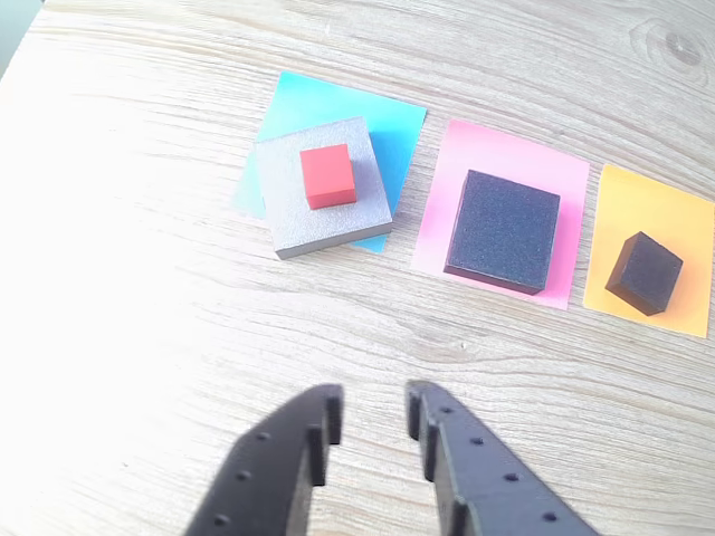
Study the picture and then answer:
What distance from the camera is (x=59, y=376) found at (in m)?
0.306

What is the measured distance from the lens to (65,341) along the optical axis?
1.025 ft

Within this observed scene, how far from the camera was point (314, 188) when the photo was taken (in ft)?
0.994

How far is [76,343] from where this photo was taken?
1.027 ft

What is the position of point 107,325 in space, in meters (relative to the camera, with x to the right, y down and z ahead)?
(-0.202, 0.043, 0.317)

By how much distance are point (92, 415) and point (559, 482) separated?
0.364 meters

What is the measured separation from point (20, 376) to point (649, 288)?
0.511m

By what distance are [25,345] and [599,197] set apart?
50.7 cm

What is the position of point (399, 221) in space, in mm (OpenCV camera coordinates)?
(39, -46, 342)

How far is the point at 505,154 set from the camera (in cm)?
36.2

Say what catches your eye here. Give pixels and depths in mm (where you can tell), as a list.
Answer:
- wooden bench [133, 370]
- small block [644, 273]: 321 mm
- red cube [329, 174]: 306 mm
- largest grey block [323, 219]: 318 mm

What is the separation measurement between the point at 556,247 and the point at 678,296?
0.362 feet

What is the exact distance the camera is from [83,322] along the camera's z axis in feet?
1.038

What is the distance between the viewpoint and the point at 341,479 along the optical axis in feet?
0.973

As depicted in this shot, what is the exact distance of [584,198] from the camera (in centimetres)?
35.5
